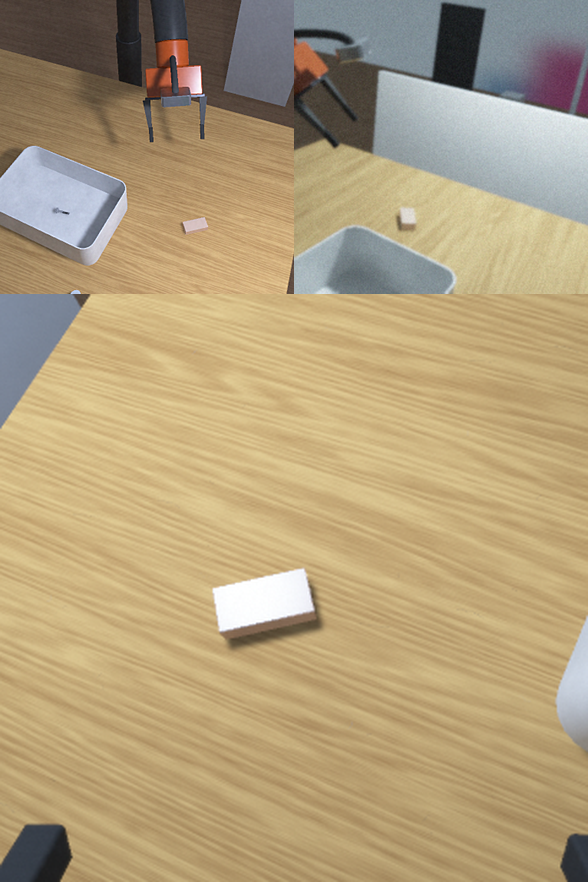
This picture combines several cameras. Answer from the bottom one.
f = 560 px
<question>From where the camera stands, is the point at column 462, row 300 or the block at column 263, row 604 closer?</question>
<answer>block at column 263, row 604</answer>
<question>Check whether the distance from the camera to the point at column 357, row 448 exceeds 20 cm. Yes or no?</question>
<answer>Yes.</answer>
